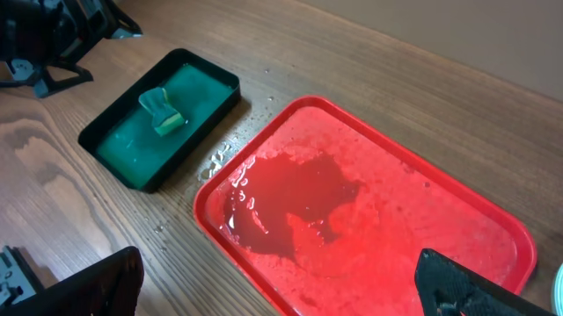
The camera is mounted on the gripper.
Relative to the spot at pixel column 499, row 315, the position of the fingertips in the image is higher.
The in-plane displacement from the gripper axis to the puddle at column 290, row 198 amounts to 16 millimetres to the right and 171 millimetres down.
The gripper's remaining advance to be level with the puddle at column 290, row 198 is 304 millimetres.
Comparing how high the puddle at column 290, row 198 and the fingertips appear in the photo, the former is higher.
